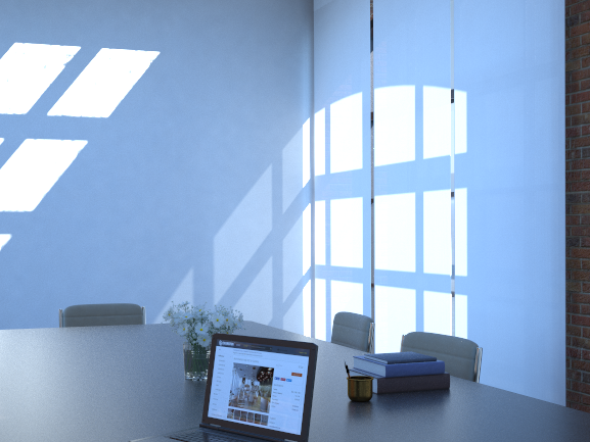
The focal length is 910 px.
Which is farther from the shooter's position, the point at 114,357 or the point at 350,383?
the point at 114,357

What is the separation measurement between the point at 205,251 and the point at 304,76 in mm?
2011

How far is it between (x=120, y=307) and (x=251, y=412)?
11.6ft

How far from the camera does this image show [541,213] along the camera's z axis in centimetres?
564

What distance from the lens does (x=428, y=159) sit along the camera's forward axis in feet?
22.6

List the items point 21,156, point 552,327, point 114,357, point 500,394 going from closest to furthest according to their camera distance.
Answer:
point 500,394 < point 114,357 < point 552,327 < point 21,156

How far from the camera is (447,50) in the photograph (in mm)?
6656

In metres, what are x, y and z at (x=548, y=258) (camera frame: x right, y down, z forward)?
(1.54, 0.23, 5.57)

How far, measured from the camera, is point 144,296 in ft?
27.5

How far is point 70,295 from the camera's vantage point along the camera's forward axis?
8.11 meters

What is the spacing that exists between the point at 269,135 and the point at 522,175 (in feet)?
11.5

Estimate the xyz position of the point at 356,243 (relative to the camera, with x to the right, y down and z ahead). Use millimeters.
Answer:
(541, 200, 8049)

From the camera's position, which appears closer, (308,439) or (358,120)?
(308,439)

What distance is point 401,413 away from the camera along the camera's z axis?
282 cm

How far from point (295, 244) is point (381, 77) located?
2.09m

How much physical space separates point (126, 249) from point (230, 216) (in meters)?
1.06

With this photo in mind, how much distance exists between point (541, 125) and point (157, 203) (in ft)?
13.0

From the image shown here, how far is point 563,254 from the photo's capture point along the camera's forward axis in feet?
17.8

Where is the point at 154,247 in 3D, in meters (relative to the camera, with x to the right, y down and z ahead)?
(-1.31, 0.25, 8.42)

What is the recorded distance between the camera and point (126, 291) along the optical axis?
831 centimetres

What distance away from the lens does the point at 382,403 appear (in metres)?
2.99

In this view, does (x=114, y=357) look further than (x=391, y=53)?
No

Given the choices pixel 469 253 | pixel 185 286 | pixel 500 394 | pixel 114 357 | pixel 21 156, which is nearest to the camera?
pixel 500 394
